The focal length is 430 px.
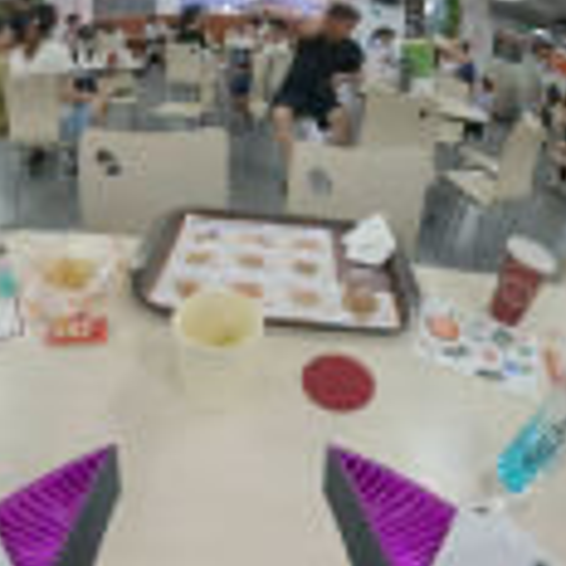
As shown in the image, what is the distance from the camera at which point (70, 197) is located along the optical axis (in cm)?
256.5

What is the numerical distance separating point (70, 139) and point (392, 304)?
6.906ft

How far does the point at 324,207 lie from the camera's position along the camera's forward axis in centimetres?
91.3

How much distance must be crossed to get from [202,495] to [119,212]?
735 mm

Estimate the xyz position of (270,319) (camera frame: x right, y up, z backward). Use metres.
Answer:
(-0.016, -0.048, -0.564)

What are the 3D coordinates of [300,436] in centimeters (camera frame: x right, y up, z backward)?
(2.1, -16.3, -43.5)

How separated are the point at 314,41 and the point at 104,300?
241.5 centimetres

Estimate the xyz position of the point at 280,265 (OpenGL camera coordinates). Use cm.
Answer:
(-0.3, 2.7, -67.4)

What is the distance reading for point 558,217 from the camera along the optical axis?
3.277 metres

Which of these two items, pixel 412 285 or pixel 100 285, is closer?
pixel 100 285

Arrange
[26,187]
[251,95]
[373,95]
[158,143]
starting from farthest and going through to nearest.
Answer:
[251,95] → [26,187] → [373,95] → [158,143]

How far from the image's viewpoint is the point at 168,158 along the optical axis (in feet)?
2.909

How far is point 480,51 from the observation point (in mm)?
5469

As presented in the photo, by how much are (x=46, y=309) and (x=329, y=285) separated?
1.344ft

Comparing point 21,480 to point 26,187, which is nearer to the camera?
point 21,480

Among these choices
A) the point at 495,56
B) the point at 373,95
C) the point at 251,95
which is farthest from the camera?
the point at 495,56

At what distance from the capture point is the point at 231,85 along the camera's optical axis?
11.648 feet

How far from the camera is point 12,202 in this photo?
2479mm

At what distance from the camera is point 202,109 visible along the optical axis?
2.864 m

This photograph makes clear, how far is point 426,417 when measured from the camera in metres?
0.471

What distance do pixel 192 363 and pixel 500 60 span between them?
738.7cm

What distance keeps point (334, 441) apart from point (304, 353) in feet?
0.435
